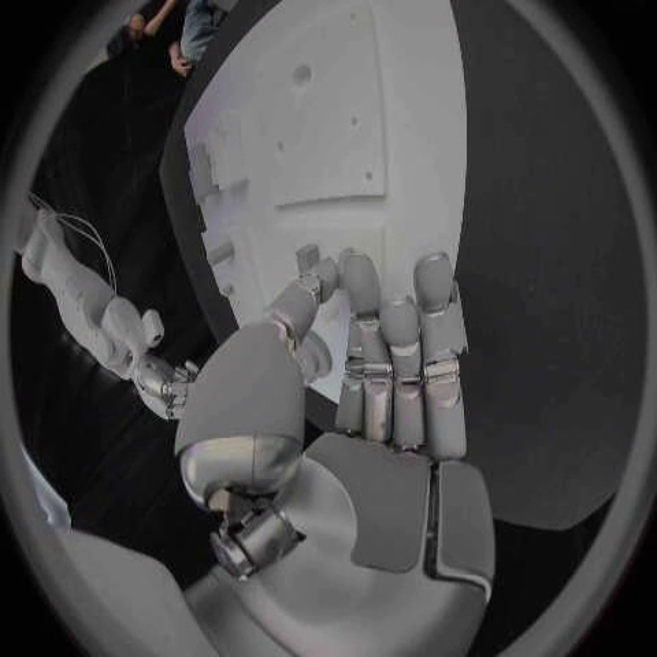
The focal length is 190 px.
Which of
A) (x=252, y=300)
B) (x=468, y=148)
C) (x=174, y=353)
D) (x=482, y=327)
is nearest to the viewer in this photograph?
(x=468, y=148)

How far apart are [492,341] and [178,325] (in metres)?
1.53

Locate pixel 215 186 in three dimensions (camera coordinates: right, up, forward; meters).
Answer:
(-0.155, 0.151, 0.191)

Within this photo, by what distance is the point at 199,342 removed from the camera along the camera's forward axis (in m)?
1.23

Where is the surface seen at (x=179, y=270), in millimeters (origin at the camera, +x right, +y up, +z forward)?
(-946, 292, 908)

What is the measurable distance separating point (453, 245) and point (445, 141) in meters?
0.06

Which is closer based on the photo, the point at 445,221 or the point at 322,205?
the point at 445,221

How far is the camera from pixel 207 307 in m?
0.50

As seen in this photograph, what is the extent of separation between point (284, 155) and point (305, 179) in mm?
31

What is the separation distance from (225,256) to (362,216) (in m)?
0.19

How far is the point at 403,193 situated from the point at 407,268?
0.05 m

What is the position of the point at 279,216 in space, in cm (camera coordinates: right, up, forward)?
(-5.4, 9.2, 17.4)

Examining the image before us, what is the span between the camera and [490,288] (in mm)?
108

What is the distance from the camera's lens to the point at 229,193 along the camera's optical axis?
19.8 cm

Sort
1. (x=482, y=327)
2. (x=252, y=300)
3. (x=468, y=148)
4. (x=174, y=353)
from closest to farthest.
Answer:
(x=468, y=148), (x=482, y=327), (x=252, y=300), (x=174, y=353)

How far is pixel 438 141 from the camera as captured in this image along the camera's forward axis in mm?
83

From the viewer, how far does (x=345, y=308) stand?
183 millimetres

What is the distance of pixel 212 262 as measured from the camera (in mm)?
208

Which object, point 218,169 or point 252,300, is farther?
point 252,300

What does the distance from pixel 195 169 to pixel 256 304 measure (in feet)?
0.59

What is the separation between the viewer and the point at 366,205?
0.422 ft

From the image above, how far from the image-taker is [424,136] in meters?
0.09

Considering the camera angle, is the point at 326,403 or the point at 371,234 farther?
the point at 326,403
